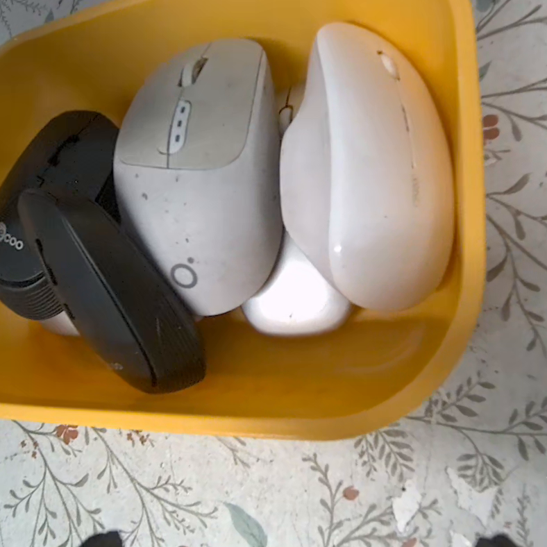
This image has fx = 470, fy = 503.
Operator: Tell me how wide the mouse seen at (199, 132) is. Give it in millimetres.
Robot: 64 mm
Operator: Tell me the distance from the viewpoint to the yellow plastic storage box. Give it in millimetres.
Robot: 201 mm
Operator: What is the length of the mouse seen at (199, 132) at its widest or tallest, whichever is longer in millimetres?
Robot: 106 mm
